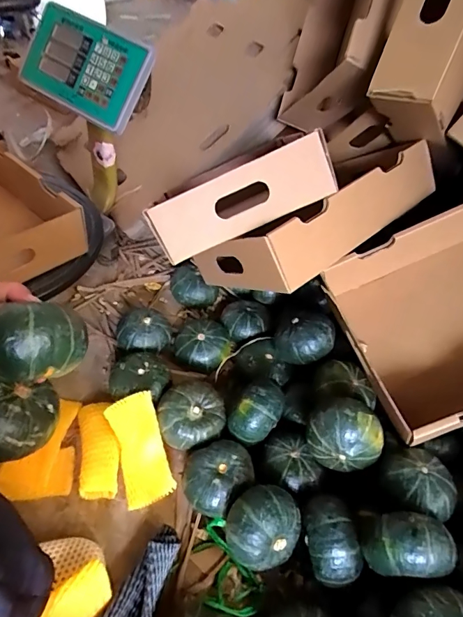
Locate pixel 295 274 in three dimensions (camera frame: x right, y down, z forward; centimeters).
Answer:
(8.6, -4.6, 56.5)

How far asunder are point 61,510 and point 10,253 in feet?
1.281

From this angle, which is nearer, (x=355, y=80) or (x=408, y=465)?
(x=408, y=465)

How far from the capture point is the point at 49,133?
120.7 centimetres

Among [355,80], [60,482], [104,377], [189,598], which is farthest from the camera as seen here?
[104,377]

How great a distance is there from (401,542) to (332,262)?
0.352m

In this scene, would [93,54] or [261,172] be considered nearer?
[261,172]

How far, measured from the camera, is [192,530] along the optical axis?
1.749ft

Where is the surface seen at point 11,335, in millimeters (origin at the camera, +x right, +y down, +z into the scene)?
(-165, 20, 312)

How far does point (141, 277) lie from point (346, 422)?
52.1 cm

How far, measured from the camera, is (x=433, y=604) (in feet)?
1.304

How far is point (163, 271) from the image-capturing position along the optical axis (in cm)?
86.7

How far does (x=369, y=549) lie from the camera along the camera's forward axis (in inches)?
17.48

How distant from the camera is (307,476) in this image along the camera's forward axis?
1.793 ft

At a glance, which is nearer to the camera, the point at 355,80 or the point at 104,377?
the point at 355,80

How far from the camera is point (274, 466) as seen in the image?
0.556 meters

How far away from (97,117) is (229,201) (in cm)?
34.2

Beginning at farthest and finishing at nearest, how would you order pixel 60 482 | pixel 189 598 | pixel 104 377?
pixel 104 377 > pixel 60 482 > pixel 189 598

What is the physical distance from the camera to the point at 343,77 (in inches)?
23.75

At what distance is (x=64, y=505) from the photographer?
21.44 inches

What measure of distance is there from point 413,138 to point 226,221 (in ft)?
1.132

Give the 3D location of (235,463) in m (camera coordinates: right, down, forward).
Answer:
(0.005, 0.202, 0.544)

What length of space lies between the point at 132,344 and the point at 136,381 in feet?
0.248
